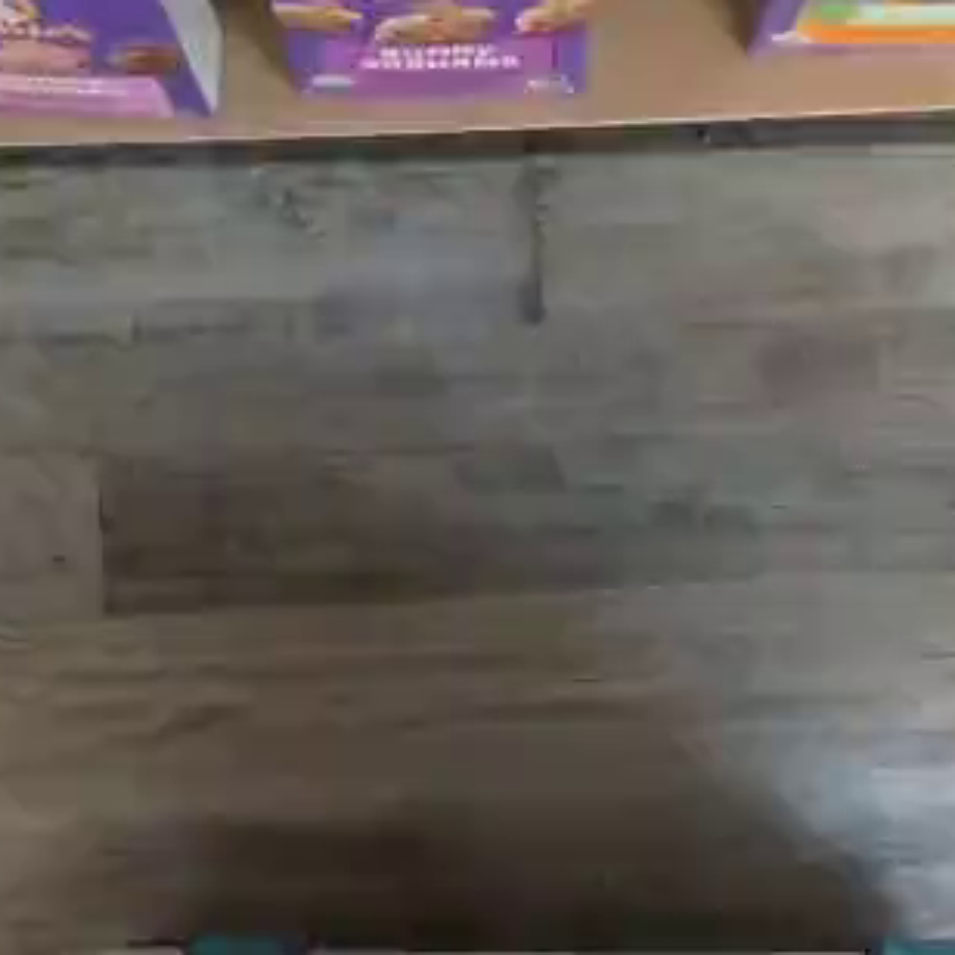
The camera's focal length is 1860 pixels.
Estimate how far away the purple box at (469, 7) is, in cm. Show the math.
Real size ≈ 14.4 cm
Endpoints: (274, 7), (590, 7)
Size in pixels = 590 - 274 = 316 px
Distance = focal length * real size / size in pixels = 1860 * 14.4 / 316 = 84.8 cm
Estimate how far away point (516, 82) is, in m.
0.93
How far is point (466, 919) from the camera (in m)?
0.99
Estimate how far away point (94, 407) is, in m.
0.99
